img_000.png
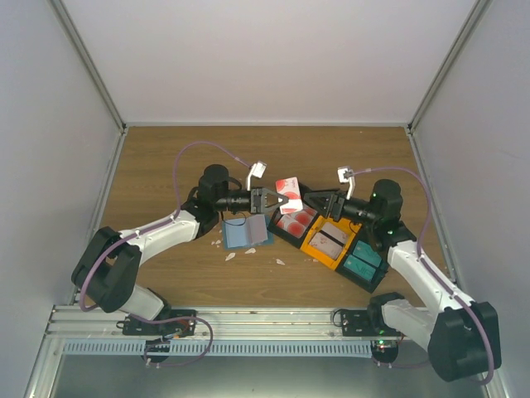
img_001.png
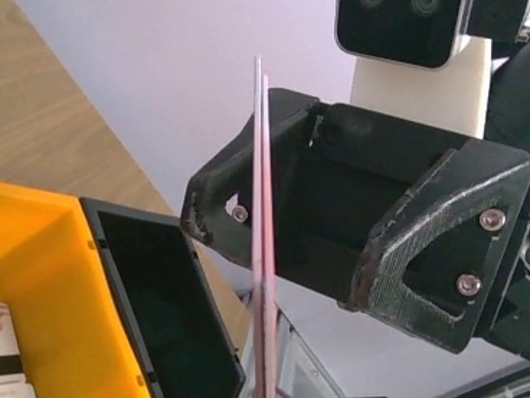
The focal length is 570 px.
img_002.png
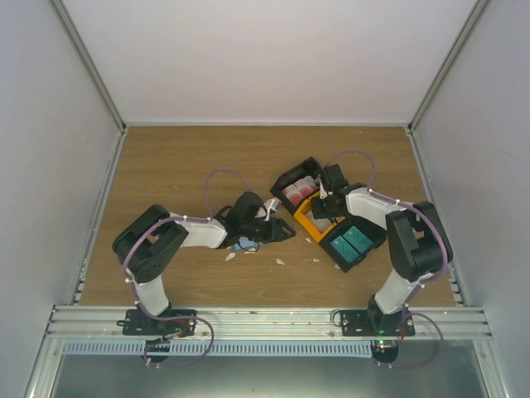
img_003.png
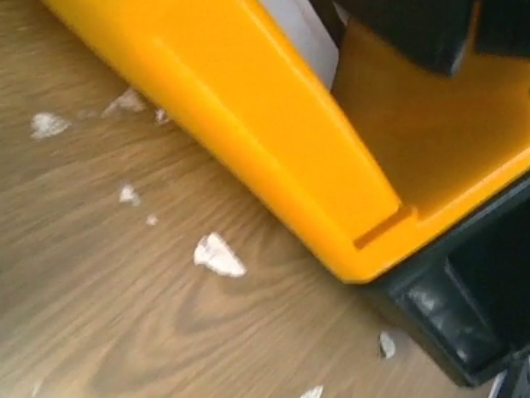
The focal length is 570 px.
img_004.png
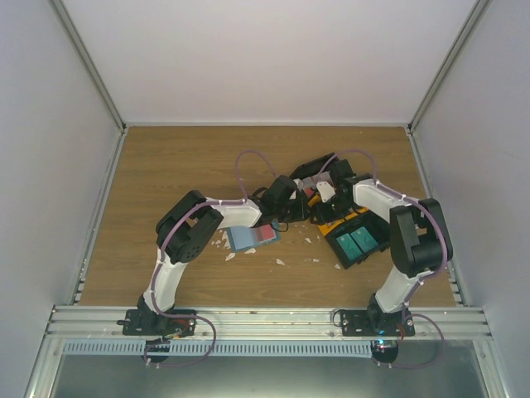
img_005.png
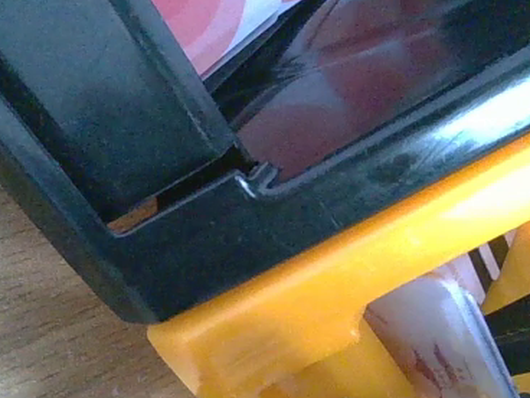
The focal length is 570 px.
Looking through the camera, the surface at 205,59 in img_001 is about 0.614 meters away.
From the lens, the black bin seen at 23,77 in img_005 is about 0.063 meters away.
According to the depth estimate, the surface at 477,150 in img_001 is 0.168 meters from the camera.
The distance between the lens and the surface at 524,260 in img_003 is 0.264 meters.
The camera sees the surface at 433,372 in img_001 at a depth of 0.751 meters.
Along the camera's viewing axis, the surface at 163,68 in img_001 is 0.622 meters out.
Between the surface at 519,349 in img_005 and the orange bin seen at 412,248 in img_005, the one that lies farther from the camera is the surface at 519,349 in img_005.
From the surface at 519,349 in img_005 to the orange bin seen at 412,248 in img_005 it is 0.053 meters.
